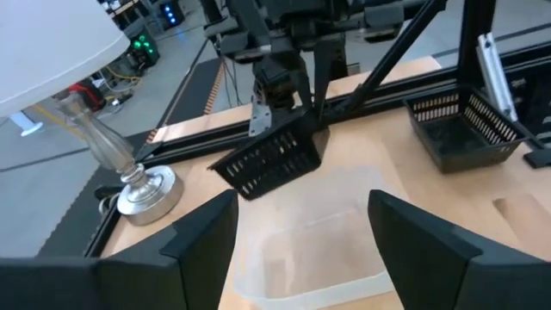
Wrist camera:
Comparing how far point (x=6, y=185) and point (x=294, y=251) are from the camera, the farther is point (x=6, y=185).
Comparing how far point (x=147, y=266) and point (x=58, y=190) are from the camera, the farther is point (x=58, y=190).
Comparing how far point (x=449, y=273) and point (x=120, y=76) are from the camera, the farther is point (x=120, y=76).
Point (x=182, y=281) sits 6.1 centimetres from the camera.
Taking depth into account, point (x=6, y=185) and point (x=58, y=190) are 92.2 centimetres apart.
